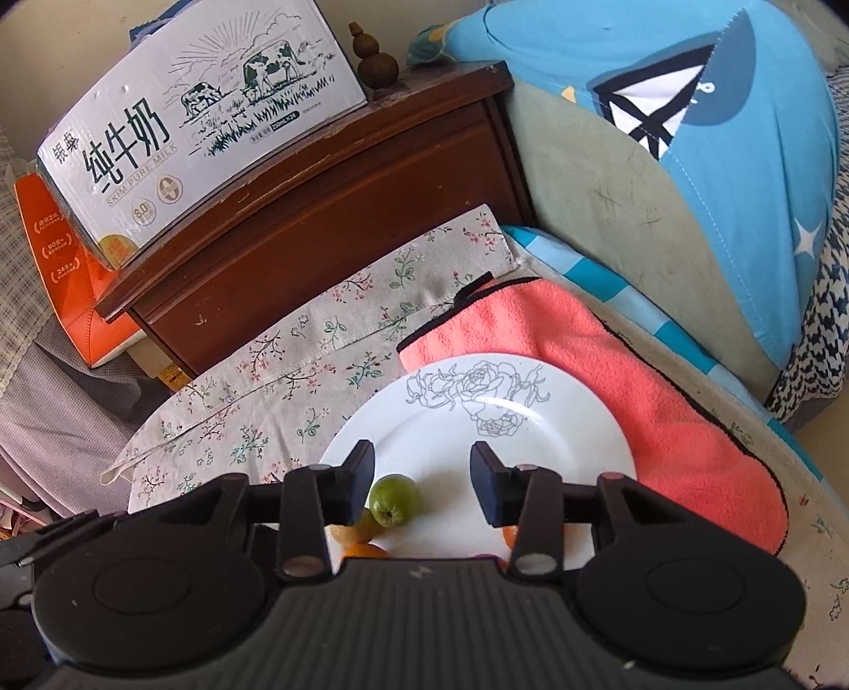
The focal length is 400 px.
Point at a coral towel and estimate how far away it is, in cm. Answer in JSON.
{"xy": [685, 456], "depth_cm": 16.3}
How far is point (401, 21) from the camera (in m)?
0.517
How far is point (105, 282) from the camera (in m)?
0.420
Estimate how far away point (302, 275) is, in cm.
39.5
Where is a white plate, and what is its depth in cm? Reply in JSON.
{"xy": [535, 413], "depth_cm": 22.7}
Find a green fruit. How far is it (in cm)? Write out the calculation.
Position in the image: (396, 497)
Opposite edges: (371, 512), (418, 488)
Apparent size = √((418 - 371)² + (512 - 488)²) = 53 px
Actual size ≈ 3.0 cm
Distance from the camera = focal length · actual size / apparent size = 400 · 3.0 / 53 = 22.6 cm
